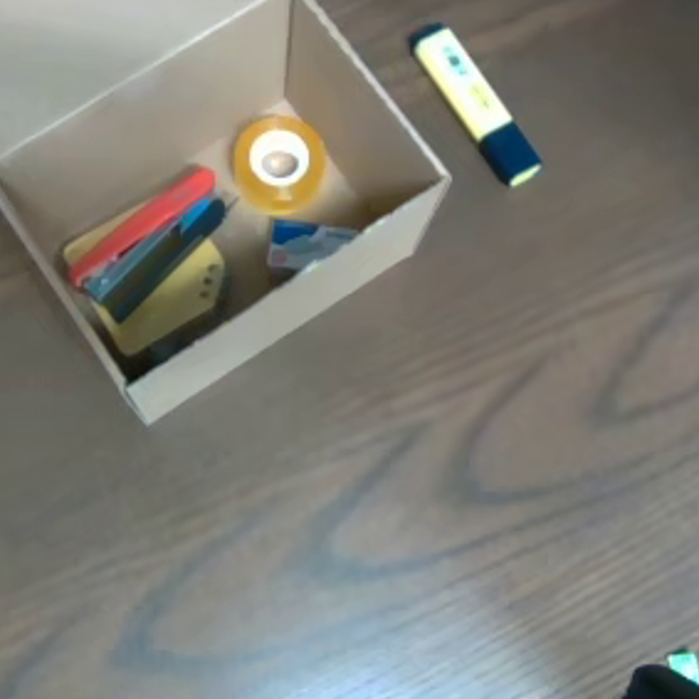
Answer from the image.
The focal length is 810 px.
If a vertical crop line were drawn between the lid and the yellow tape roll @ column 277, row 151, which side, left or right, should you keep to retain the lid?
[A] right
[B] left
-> B
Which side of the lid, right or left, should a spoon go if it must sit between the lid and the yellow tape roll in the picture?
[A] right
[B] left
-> A
